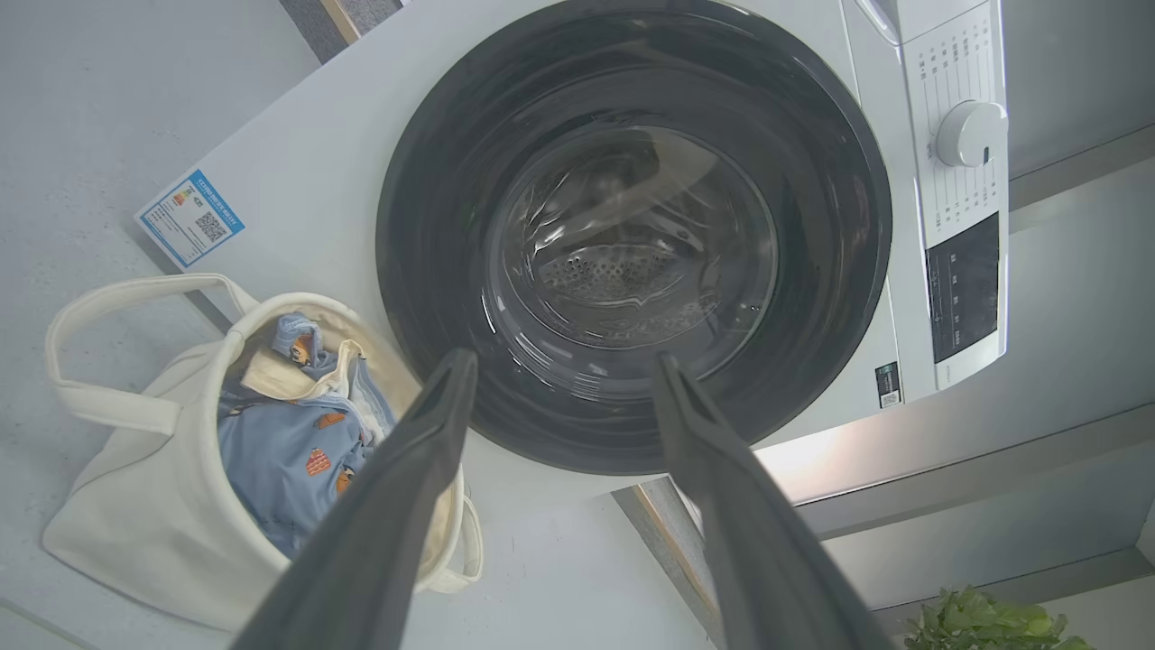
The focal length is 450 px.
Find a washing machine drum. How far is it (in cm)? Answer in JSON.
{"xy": [635, 197], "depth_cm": 46.0}
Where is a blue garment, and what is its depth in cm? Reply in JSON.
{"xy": [299, 443], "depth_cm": 38.6}
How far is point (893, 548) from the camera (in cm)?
203.2
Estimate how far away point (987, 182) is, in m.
0.406
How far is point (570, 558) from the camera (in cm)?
117.1
